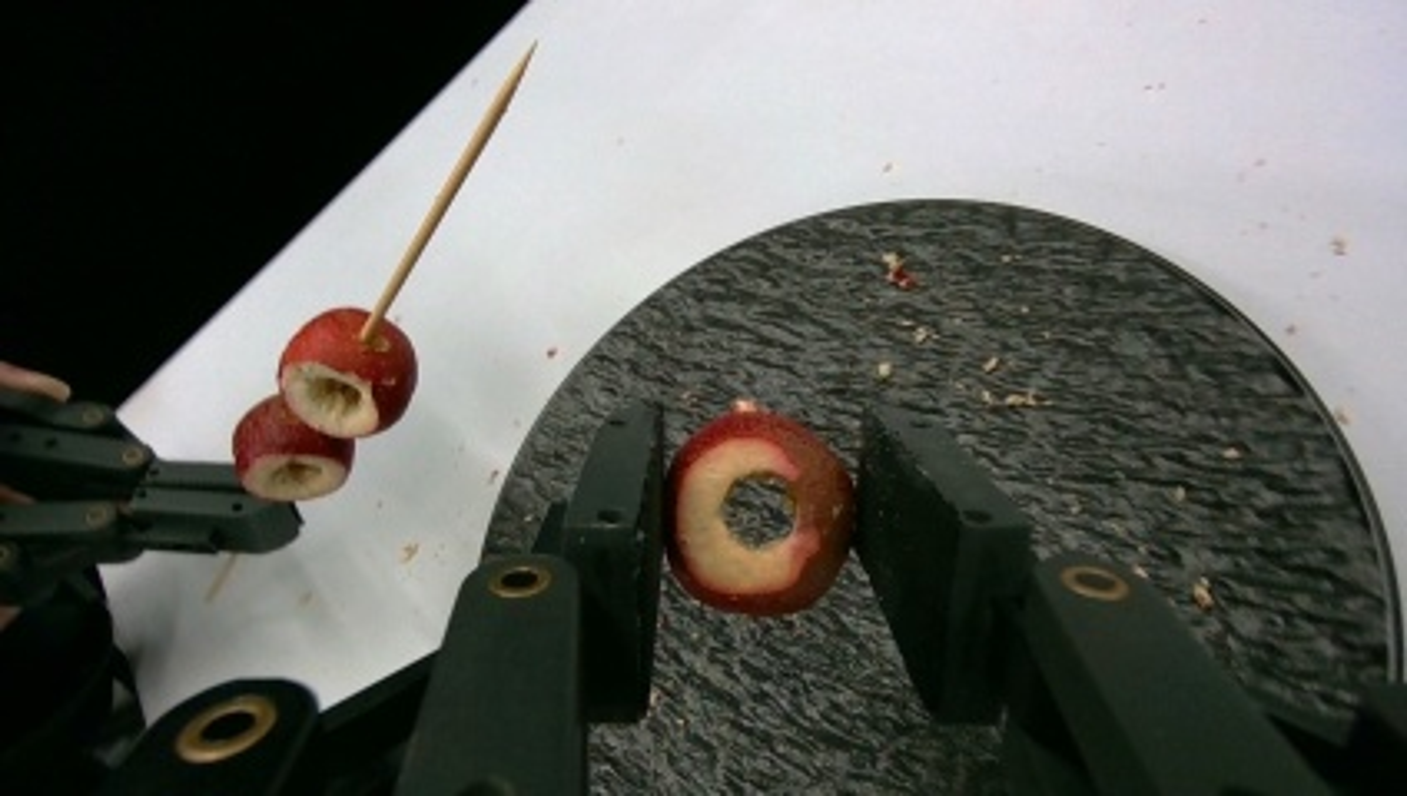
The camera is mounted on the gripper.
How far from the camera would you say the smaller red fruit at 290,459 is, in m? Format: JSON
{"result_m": 0.187}
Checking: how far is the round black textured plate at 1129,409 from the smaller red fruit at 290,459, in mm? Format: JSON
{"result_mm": 208}
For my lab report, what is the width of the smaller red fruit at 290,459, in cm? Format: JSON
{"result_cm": 3.0}
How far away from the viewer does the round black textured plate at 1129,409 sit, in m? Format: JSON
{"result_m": 0.166}
